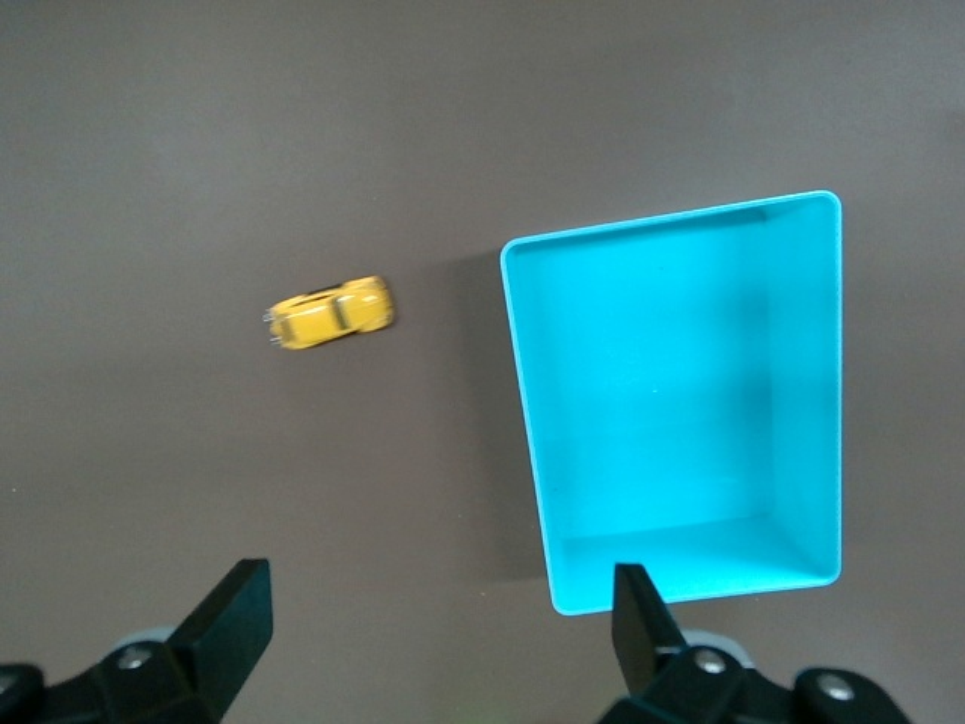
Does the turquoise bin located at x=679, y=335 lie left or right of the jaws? In the photo, the turquoise bin located at x=679, y=335 is found to the right of the gripper.
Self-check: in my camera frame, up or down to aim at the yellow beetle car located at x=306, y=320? To point straight at the yellow beetle car located at x=306, y=320, the robot's hand shifts in its camera picture up.
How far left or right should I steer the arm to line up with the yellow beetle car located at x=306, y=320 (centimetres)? The TCP must translate sideways to align with the yellow beetle car located at x=306, y=320, by 14.6cm left.
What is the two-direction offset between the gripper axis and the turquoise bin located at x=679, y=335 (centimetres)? In the gripper's frame, pointing the fingers straight at the turquoise bin located at x=679, y=335 calls for a shift of 19.0cm right and 4.3cm up.
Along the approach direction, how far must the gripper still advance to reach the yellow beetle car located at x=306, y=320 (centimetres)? Moving straight along its axis, the tool tip reaches the level of the yellow beetle car located at x=306, y=320 after 36.6cm.
